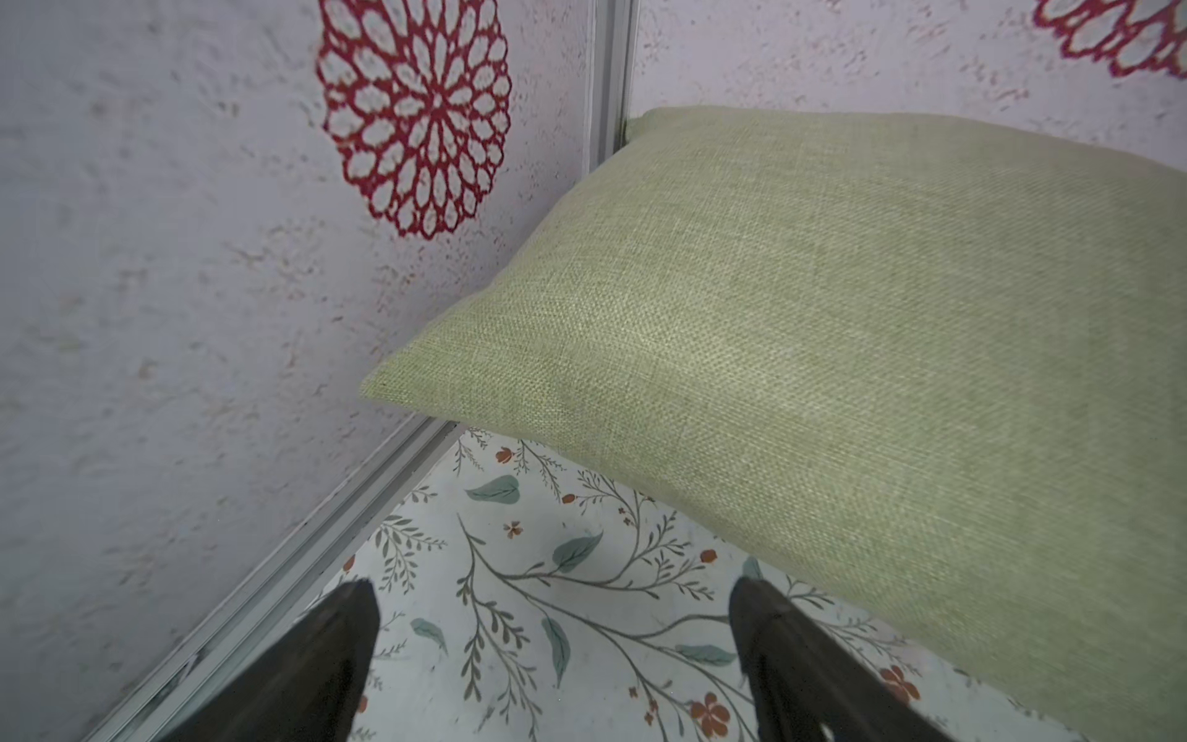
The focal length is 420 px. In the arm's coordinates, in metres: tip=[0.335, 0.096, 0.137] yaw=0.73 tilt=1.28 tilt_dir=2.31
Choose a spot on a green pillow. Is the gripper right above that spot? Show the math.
Green pillow: pixel (836, 353)
Where the gripper would land: (567, 710)
Offset right in the image: about 0.099 m
Offset up in the image: about 0.079 m
Image right, in the arm's axes = (cos(yaw), sin(yaw)) = (cos(0.73), sin(0.73)) = (0.745, 0.667)
Image up, in the arm's axes = (-sin(yaw), cos(yaw)) = (-0.667, 0.745)
Move = offset right * image right + offset up * image up = 0.099 * (0.745, 0.667) + 0.079 * (-0.667, 0.745) = (0.021, 0.125) m
New position = tip + move = (0.335, 0.096) + (0.021, 0.125) = (0.356, 0.221) m
Distance to move = sqrt(0.021^2 + 0.125^2) = 0.127 m
Lined up (within 0.02 m)? 0.127 >= 0.02, so no
